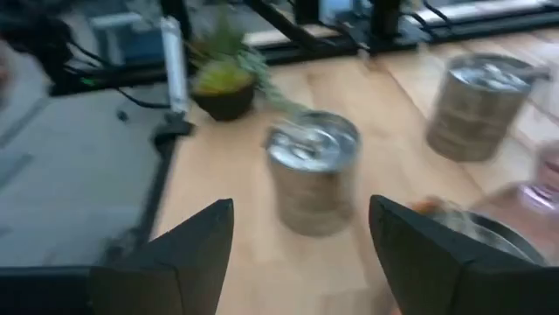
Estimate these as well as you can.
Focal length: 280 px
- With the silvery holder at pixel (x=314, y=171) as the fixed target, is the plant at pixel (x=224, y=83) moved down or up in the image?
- down
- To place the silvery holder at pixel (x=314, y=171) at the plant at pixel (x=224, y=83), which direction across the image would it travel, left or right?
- left
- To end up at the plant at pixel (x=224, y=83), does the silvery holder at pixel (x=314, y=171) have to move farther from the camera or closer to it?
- farther
